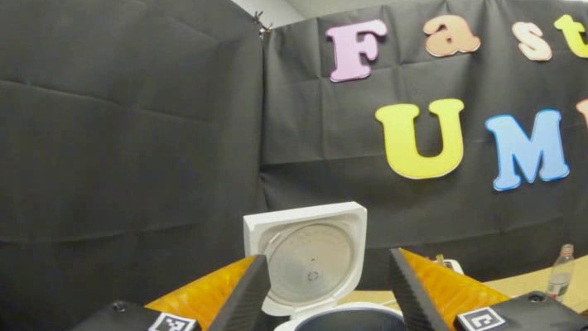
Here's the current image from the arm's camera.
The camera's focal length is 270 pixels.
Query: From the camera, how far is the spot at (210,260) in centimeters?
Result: 92.1 cm.
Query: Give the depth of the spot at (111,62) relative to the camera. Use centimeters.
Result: 60.9 cm.
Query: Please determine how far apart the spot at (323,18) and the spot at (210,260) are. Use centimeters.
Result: 147.5 cm.
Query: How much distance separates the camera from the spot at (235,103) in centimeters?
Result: 117.7 cm.
